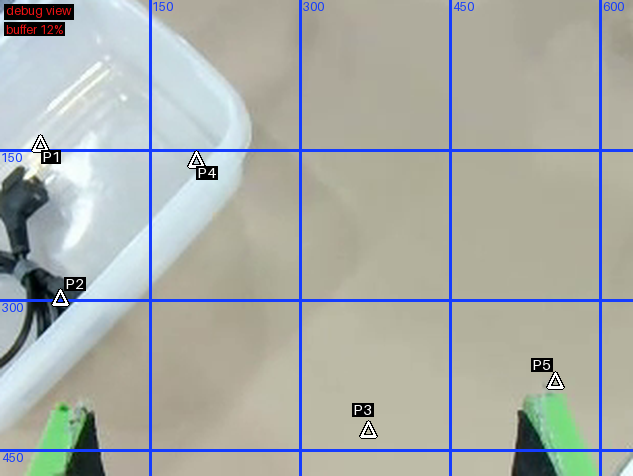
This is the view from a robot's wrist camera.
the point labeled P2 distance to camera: 52.6 cm
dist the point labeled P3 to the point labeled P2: 24.4 cm
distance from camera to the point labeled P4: 58.0 cm
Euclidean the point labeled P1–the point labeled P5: 44.7 cm
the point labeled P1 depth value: 58.5 cm
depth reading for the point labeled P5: 52.4 cm
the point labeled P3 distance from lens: 52.6 cm
